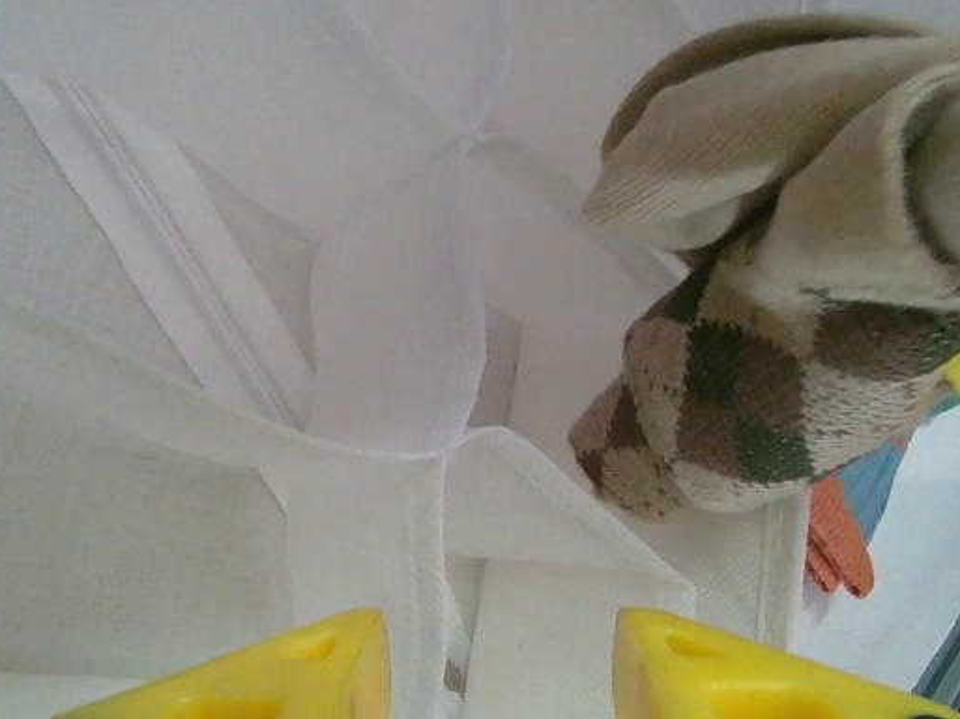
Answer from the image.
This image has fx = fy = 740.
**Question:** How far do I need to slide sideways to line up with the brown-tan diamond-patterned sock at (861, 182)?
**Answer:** Approximately 3.8 centimetres right.

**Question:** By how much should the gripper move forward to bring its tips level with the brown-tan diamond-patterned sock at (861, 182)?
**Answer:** Something like 0.9 centimetres.

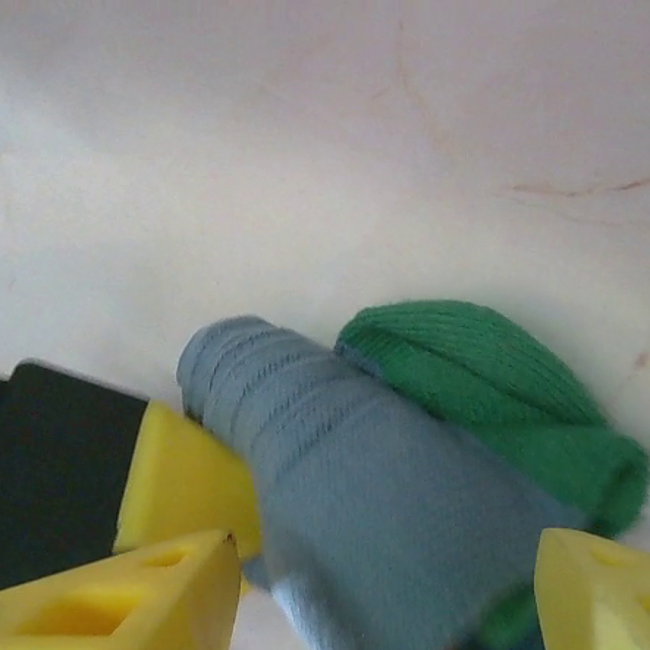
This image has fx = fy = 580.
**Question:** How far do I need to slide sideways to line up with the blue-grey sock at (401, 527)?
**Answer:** Approximately 0.2 centimetres right.

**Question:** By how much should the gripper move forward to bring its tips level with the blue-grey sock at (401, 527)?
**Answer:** Something like 0.9 centimetres.

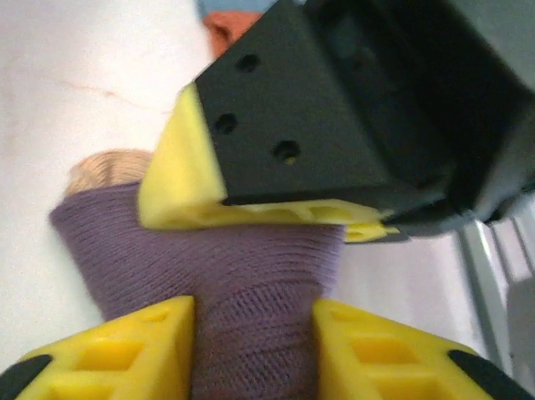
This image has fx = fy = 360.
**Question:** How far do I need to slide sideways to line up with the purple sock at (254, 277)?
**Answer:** Approximately 0.1 centimetres right.

